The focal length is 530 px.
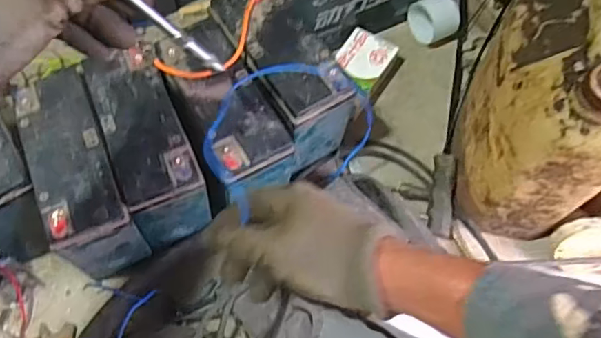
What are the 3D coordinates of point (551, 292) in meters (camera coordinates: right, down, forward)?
(0.126, 0.062, 0.300)

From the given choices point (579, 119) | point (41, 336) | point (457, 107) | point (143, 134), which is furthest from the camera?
point (457, 107)

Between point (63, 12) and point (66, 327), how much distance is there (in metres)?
0.42

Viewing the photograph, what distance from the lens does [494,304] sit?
0.31m

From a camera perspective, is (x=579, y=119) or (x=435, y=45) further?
(x=435, y=45)

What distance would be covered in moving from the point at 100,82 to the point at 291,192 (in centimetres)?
24.9

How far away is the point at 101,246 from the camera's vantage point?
497 millimetres

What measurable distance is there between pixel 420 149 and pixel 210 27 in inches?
12.00

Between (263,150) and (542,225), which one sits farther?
(542,225)

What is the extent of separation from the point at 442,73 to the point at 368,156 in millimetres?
159

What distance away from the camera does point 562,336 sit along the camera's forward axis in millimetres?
287

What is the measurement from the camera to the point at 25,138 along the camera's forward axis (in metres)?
0.48

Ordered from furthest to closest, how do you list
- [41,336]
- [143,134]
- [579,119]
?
[41,336] → [143,134] → [579,119]

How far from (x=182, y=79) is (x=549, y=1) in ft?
1.18

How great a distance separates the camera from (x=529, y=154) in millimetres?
485

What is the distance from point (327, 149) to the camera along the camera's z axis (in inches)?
24.98

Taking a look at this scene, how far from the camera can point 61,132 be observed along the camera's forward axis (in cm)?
48.9

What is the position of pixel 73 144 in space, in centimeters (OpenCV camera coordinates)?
(-21.9, -2.4, 48.5)

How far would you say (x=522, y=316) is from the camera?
30.1cm

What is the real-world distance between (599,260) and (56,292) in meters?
0.60

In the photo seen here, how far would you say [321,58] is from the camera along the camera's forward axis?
1.785ft

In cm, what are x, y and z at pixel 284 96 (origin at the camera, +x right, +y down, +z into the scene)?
(-1.7, -7.3, 53.1)

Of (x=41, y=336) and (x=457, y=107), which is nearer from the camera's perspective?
(x=41, y=336)
